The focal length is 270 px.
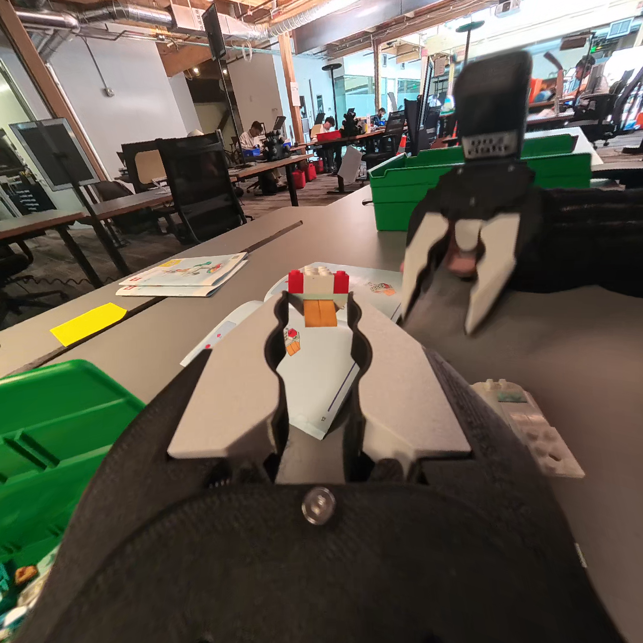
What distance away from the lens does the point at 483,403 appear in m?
0.075

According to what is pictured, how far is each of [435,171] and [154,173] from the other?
2.568 meters

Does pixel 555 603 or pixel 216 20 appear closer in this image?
pixel 555 603

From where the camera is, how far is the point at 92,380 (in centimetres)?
12.1

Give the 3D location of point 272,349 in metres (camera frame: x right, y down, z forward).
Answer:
(-0.018, 0.010, 0.096)

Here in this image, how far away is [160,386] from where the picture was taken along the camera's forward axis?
0.808 ft

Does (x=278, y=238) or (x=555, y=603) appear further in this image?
(x=278, y=238)

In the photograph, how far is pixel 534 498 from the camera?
55 millimetres

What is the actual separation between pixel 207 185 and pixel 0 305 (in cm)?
182.9

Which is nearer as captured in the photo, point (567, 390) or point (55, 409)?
point (55, 409)

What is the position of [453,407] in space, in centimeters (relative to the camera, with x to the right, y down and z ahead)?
(3.6, 2.3, 7.3)

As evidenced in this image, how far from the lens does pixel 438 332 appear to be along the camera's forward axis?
25.2 cm

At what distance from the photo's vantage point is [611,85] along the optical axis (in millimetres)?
3470

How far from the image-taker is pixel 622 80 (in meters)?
3.326

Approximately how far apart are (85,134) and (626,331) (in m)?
7.414

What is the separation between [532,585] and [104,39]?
7771mm

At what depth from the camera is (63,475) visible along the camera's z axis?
137 millimetres

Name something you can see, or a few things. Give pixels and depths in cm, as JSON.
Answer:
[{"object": "yellow note", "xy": [88, 322], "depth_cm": 37.3}, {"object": "open instruction booklet", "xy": [313, 375], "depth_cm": 21.8}, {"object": "closed booklet", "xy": [184, 275], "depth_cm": 44.7}]
